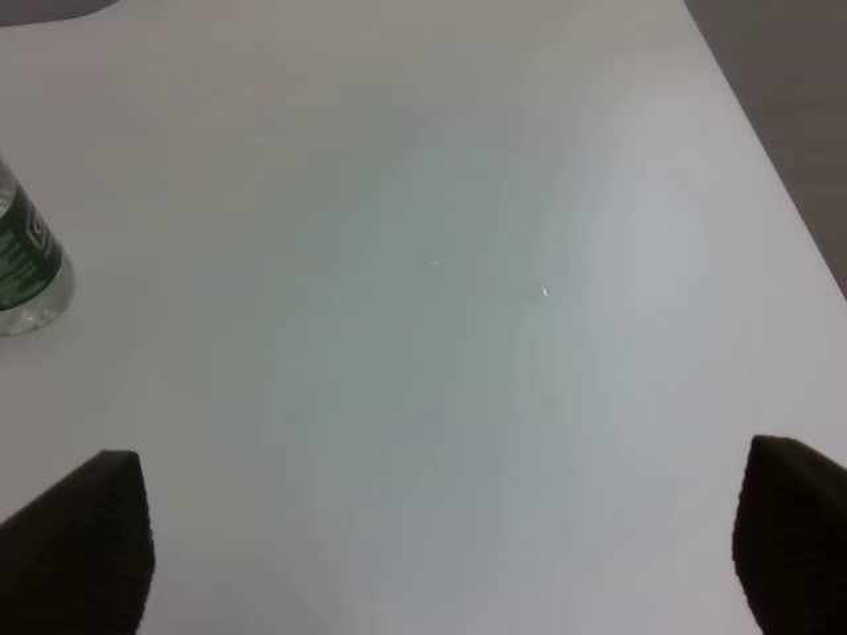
Operator: Align with the bottle at (36, 271): left or right?
Robot: left
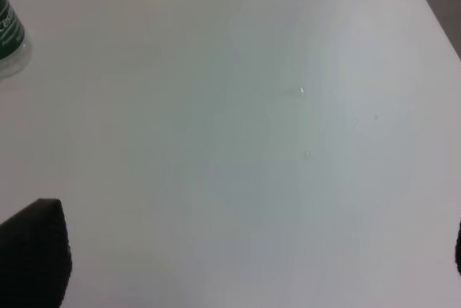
Operator: Align with the bottle at (14, 42): left or right?
Robot: left
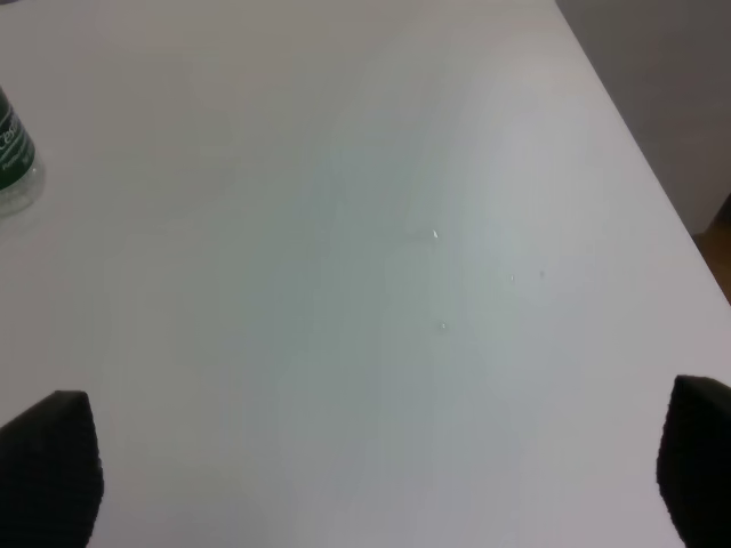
Operator: Align with the bottle at (21, 166): left or right?
Robot: left
